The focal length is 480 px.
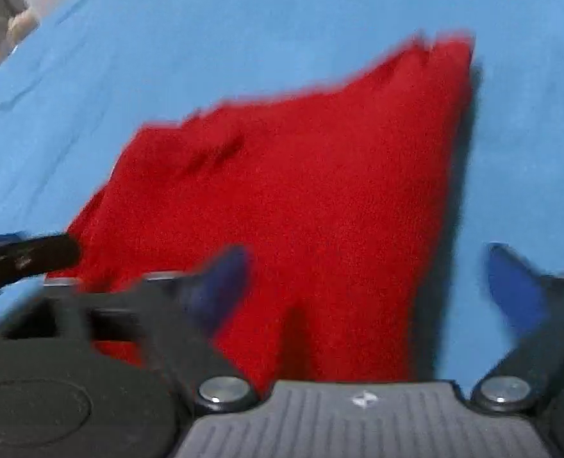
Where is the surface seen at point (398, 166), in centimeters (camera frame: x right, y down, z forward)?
(4.8, -2.5, 19.1)

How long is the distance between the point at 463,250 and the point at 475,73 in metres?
0.126

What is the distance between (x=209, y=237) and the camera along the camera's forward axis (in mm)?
208

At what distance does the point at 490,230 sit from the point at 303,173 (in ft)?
0.293

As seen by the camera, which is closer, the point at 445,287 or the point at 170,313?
the point at 170,313

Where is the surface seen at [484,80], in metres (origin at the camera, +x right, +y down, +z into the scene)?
(0.115, -0.084, 0.246)

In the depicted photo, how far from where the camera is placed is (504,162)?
0.206 meters

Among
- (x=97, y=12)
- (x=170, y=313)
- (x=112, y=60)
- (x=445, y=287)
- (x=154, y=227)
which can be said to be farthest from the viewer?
(x=97, y=12)

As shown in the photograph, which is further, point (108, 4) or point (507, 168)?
point (108, 4)

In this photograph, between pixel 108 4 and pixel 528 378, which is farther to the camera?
pixel 108 4

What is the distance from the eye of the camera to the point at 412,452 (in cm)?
5.3

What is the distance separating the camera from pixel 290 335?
16.4cm

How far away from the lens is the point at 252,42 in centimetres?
39.3

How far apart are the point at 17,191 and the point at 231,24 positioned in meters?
0.266

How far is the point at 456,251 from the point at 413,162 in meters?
0.042

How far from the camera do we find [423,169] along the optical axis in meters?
0.191

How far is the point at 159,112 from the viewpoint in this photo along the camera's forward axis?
37.7 cm

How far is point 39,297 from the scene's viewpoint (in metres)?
0.090

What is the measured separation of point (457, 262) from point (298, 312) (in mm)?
69

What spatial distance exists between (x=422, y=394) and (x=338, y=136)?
0.180 meters

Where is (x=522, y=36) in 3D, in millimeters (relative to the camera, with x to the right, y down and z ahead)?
(151, -121, 257)

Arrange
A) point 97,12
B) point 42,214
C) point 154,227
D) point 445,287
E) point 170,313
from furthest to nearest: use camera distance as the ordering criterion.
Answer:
point 97,12
point 42,214
point 154,227
point 445,287
point 170,313

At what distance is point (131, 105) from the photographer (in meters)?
0.411
